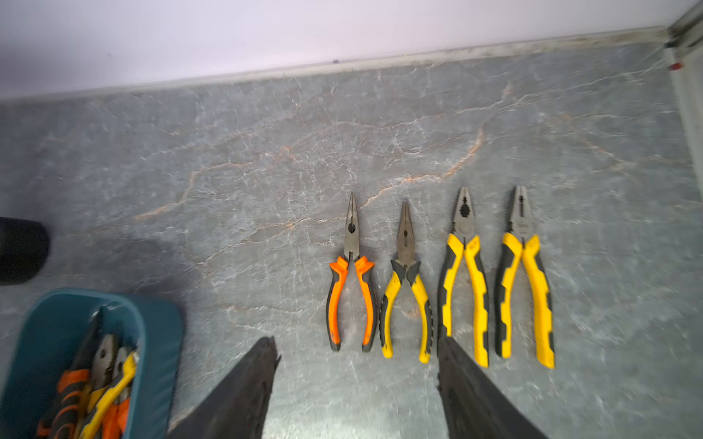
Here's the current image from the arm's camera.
I need to move sideways to line up with the yellow-handled pliers @ column 521, row 240, and the move is 0.18 meters right.
The yellow-handled pliers @ column 521, row 240 lies ahead of the gripper tips, along the gripper axis, by 0.17 meters.
